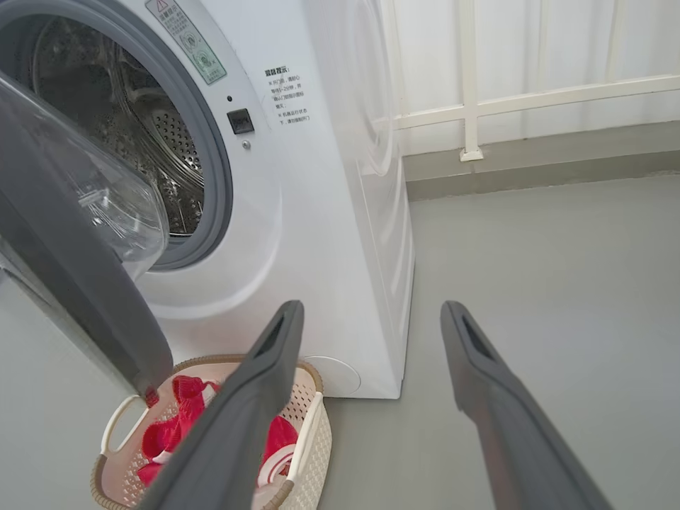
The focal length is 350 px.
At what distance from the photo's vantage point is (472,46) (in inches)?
38.58

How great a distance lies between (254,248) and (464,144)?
97.8 centimetres

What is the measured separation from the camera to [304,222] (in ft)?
1.25

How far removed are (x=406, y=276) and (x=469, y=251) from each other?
237mm

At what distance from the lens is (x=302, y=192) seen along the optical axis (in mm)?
361

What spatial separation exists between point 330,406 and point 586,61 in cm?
119.1

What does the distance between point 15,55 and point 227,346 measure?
44.3 cm

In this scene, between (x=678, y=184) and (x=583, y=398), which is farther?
(x=678, y=184)

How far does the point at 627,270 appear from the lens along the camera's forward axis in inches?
25.96

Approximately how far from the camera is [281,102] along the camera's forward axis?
0.31 metres

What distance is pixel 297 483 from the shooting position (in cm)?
38.0

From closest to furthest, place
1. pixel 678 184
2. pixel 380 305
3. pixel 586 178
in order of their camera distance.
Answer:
pixel 380 305
pixel 678 184
pixel 586 178

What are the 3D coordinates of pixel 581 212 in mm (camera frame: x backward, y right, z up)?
(-858, 619, 108)

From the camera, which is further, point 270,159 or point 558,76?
point 558,76

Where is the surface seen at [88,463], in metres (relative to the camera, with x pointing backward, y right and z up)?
(-0.617, -0.438, -0.364)

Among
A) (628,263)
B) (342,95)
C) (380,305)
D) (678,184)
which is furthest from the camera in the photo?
(678,184)

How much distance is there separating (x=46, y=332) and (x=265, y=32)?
1.15 meters

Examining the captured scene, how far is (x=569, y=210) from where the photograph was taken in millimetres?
876

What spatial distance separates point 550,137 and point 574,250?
1.951 ft

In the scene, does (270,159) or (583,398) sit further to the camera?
(583,398)

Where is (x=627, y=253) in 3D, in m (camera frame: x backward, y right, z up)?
(-0.698, 0.608, 0.002)

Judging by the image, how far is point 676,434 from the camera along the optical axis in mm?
412

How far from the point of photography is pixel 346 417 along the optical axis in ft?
1.84
